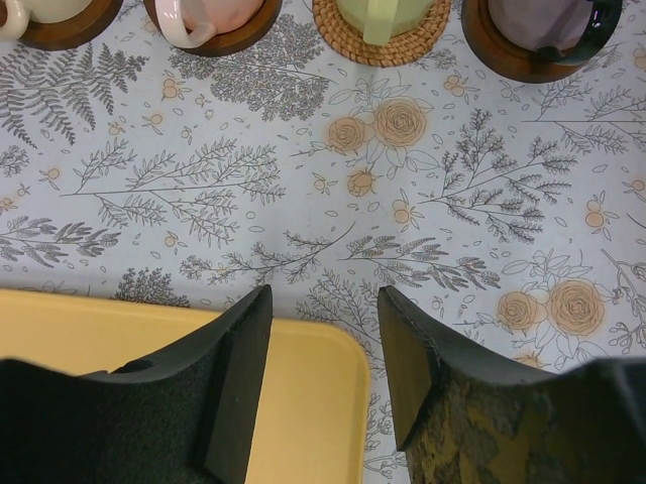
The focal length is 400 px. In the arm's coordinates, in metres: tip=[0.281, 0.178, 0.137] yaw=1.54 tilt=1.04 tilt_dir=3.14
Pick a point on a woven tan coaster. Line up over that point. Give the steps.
Woven tan coaster: at (392, 56)
Spot straight below the gripper: (335, 302)
Gap right in the image ≈ 0.043 m
Gap up in the image ≈ 0.184 m
Image right, in the arm's axes = (cos(yaw), sin(yaw)) = (cos(1.54), sin(1.54)) = (0.031, 1.000)
Image up, in the arm's axes = (-sin(yaw), cos(yaw)) = (-1.000, 0.031)
Move = gap right × image right + gap up × image up = 0.043 × (0.031, 1.000) + 0.184 × (-1.000, 0.031) = (-0.183, 0.049) m
Goal = tip + move = (0.281, 0.178) + (-0.183, 0.049) = (0.098, 0.227) m
Length of the move = √((-0.183)² + 0.049²) = 0.189 m
Lined up before moving (within 0.02 m)? 0.189 ≥ 0.02, so no
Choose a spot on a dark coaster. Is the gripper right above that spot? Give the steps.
Dark coaster: at (505, 61)
Spot straight below the gripper: (335, 302)
Gap right in the image ≈ 0.126 m
Gap up in the image ≈ 0.178 m
Image right, in the arm's axes = (cos(yaw), sin(yaw)) = (cos(1.54), sin(1.54)) = (0.031, 1.000)
Image up, in the arm's axes = (-sin(yaw), cos(yaw)) = (-1.000, 0.031)
Move = gap right × image right + gap up × image up = 0.126 × (0.031, 1.000) + 0.178 × (-1.000, 0.031) = (-0.174, 0.132) m
Goal = tip + move = (0.281, 0.178) + (-0.174, 0.132) = (0.107, 0.310) m
Length of the move = √((-0.174)² + 0.132²) = 0.218 m
Lined up (within 0.02 m)? 0.218 ≥ 0.02, so no
